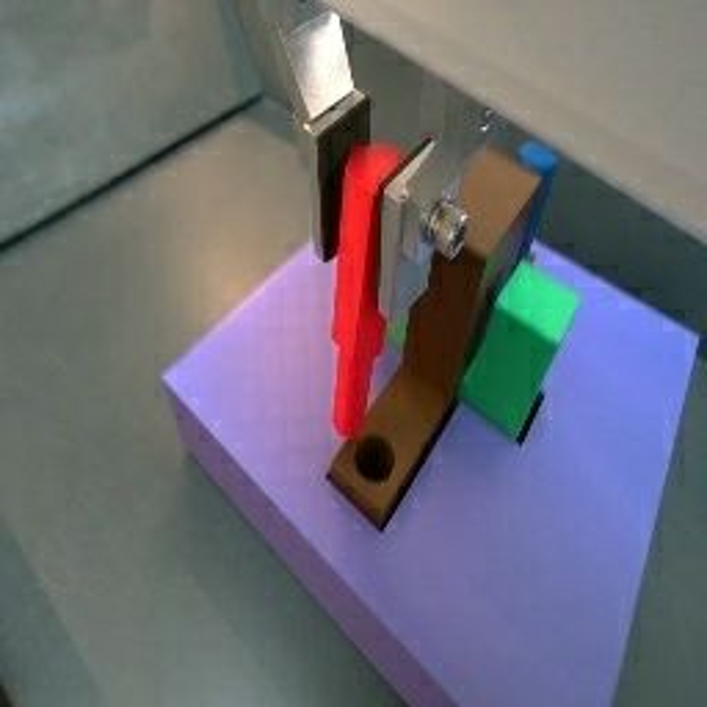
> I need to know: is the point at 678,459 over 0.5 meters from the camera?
no
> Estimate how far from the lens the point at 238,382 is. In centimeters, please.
Measured from the camera, the point at 238,382 is 23.4 centimeters away.
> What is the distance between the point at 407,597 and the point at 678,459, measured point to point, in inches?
The point at 407,597 and the point at 678,459 are 8.8 inches apart.
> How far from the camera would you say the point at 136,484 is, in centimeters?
The z-distance from the camera to the point at 136,484 is 26.0 centimeters.
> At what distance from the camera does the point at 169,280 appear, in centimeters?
From the viewpoint of this photo, the point at 169,280 is 35.2 centimeters away.
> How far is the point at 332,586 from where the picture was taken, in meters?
The estimated depth of the point at 332,586 from the camera is 0.198 meters.
